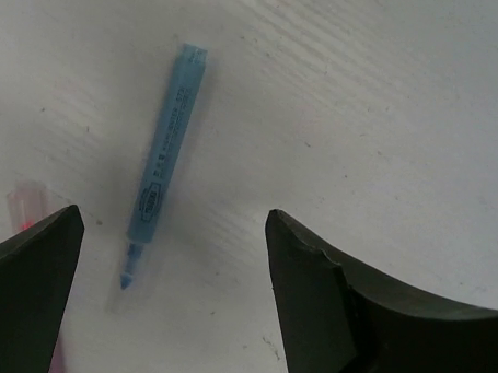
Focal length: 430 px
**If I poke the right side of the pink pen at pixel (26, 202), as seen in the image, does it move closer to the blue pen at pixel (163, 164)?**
no

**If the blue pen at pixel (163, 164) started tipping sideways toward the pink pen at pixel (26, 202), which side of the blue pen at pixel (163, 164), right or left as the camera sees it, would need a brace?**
left

